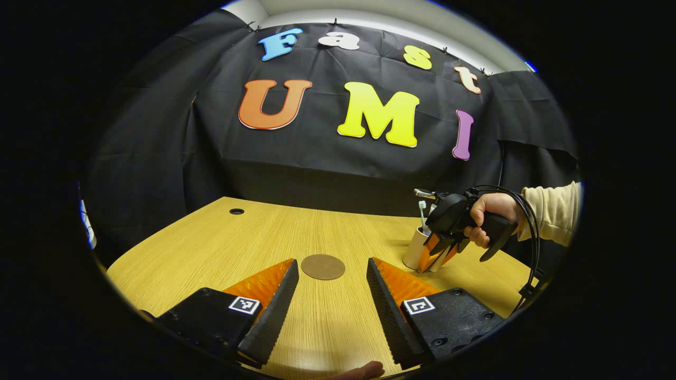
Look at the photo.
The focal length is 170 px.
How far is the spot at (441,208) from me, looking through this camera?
0.244 metres
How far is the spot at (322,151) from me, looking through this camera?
0.591 metres
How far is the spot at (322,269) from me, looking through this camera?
0.291 metres
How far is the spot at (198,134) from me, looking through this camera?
0.477 metres
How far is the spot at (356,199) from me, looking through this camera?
0.651 metres
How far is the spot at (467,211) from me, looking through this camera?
0.230 metres
